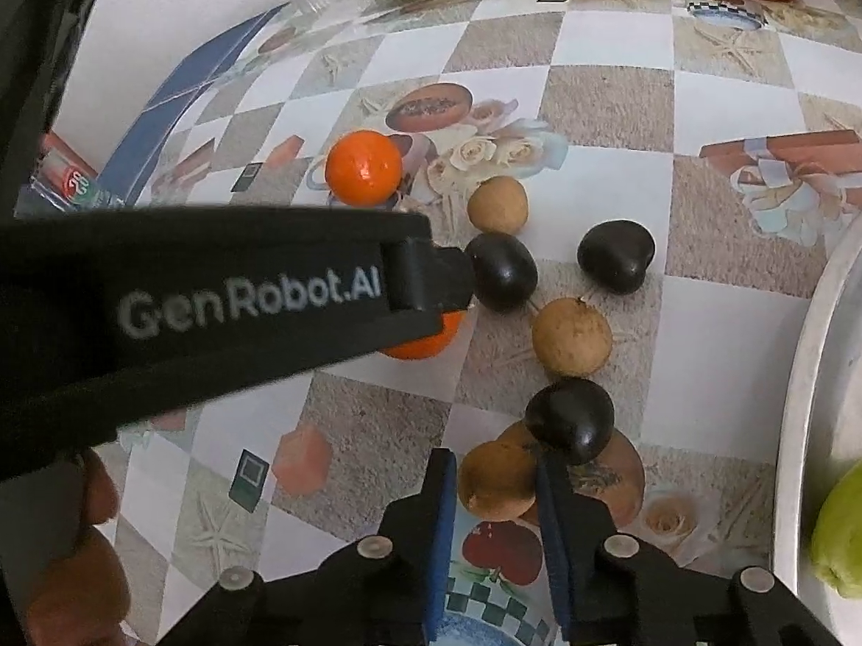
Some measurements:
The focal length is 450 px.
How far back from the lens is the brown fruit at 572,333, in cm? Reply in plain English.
Seen from the camera, the brown fruit at 572,333 lies at a depth of 14 cm.
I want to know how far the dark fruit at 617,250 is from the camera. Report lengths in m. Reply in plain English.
The z-distance from the camera to the dark fruit at 617,250 is 0.14 m.
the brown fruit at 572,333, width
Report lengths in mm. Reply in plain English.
The estimated width of the brown fruit at 572,333 is 25 mm.
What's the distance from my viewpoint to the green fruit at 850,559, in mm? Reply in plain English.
From the lens, the green fruit at 850,559 is about 80 mm away.
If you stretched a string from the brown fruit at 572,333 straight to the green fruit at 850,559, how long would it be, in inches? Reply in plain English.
Going straight from the brown fruit at 572,333 to the green fruit at 850,559 covers 4 in.
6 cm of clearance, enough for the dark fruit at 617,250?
yes
